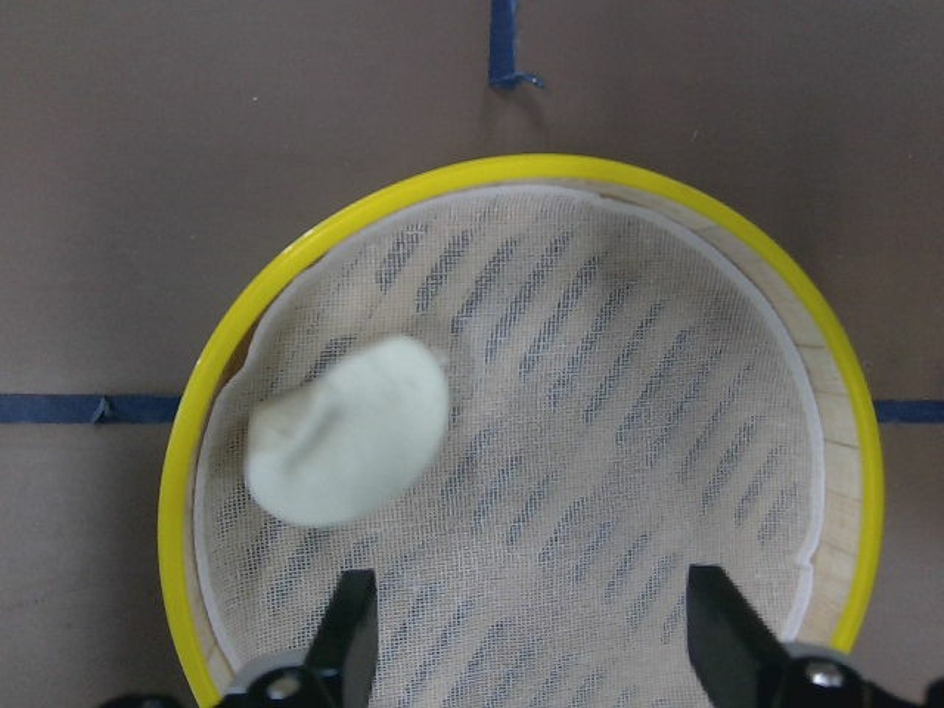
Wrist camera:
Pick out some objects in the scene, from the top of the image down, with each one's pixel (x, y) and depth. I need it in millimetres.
- white mesh cloth: [632, 410], 241 mm
- white oval object: [334, 449], 213 mm
- yellow round basket: [842, 556], 230 mm

